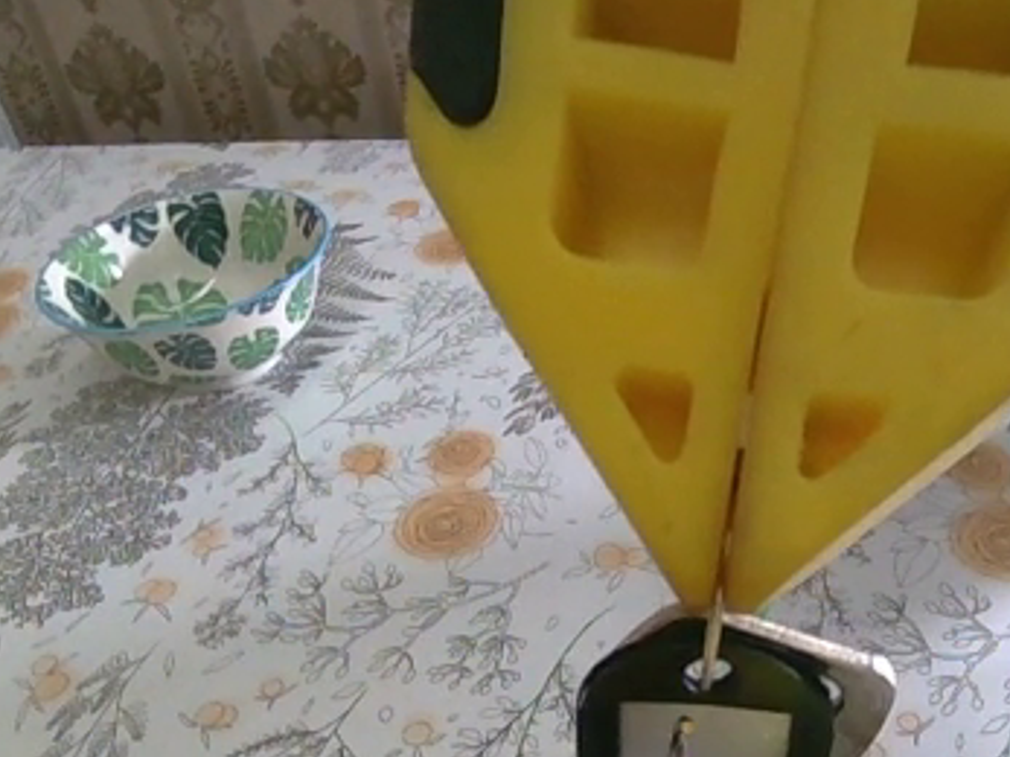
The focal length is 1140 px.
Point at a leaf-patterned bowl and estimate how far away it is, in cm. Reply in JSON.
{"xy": [190, 289], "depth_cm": 53.4}
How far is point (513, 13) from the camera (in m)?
0.07
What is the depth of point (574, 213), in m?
0.08
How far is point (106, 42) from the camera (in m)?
0.74
